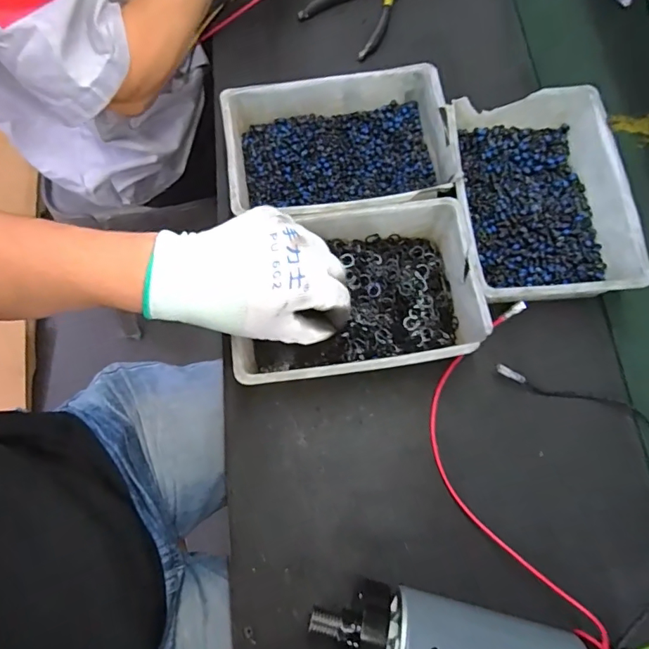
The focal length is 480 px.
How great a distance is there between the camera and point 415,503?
15.41 inches

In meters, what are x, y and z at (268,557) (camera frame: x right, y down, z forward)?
(-0.044, 0.185, 0.368)

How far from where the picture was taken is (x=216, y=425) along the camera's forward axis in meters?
0.534

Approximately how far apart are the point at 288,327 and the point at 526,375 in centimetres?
21.8

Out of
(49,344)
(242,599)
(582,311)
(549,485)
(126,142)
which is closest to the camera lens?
(242,599)

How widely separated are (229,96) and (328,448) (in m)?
0.343

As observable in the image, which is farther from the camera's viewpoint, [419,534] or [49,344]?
[49,344]

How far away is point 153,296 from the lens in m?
0.324

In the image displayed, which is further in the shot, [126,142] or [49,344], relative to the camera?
[49,344]

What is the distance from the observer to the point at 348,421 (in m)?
0.407

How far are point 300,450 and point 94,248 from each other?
22.5cm

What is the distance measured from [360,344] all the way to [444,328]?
0.250 ft

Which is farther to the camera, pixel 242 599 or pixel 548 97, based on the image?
pixel 548 97

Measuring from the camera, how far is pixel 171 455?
0.520m

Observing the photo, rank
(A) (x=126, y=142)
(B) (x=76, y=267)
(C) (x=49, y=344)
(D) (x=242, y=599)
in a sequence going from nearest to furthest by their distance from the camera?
1. (B) (x=76, y=267)
2. (D) (x=242, y=599)
3. (A) (x=126, y=142)
4. (C) (x=49, y=344)

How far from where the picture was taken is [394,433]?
0.410 meters

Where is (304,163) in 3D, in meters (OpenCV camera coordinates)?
(-0.021, -0.159, 0.487)

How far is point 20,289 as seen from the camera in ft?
1.122

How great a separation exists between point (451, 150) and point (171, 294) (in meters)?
0.287

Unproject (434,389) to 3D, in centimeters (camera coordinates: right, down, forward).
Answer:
(9.5, 5.7, 42.0)

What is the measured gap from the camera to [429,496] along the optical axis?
0.394 meters

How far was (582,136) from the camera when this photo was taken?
49.7 centimetres

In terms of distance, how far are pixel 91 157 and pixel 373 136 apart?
0.378 metres
